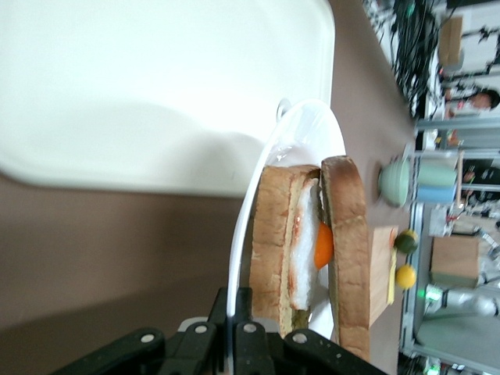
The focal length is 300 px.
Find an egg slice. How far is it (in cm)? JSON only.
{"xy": [302, 275], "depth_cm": 18.1}
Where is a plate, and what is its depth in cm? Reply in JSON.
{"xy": [306, 137], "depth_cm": 22.4}
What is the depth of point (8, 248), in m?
0.138
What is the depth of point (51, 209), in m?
0.152
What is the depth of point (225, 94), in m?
0.253
